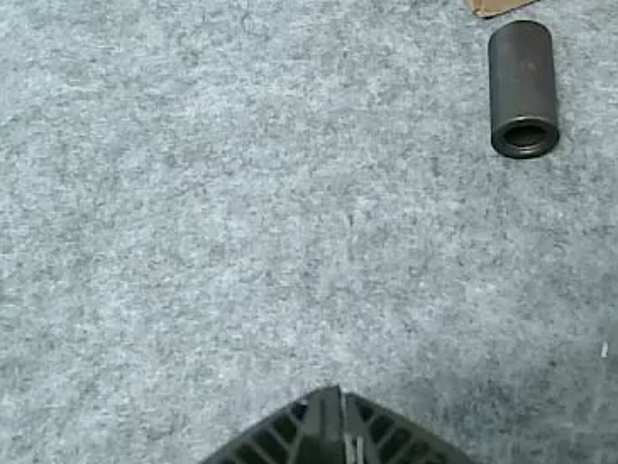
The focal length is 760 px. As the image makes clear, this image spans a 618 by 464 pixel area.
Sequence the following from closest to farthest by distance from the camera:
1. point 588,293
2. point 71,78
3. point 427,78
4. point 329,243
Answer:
point 588,293 < point 329,243 < point 427,78 < point 71,78

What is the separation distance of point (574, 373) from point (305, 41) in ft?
0.43

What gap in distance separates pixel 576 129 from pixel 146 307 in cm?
12.6

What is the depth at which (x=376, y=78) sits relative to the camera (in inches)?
9.09

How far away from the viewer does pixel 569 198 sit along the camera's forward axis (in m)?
0.20

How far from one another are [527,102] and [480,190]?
0.03 m

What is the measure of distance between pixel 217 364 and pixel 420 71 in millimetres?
105

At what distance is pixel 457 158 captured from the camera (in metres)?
0.21

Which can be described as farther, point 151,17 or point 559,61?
point 151,17

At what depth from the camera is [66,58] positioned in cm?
25.5

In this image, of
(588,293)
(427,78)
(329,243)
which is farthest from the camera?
(427,78)

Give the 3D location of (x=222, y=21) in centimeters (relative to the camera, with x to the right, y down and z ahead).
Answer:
(-2.7, -6.7, 25.3)

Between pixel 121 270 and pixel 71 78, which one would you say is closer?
pixel 121 270

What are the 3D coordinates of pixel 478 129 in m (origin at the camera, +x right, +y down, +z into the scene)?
(0.048, -0.029, 0.215)

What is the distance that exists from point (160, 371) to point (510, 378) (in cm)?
8.6

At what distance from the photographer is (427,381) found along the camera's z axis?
0.591 feet

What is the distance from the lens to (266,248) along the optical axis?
0.678 feet

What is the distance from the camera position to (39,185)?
230 millimetres

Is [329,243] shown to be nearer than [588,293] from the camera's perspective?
No

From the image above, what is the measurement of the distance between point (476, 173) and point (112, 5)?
136 millimetres

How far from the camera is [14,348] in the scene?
0.669ft

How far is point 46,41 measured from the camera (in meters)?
0.26

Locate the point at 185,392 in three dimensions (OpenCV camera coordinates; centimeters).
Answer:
(-3.0, 3.9, 19.0)
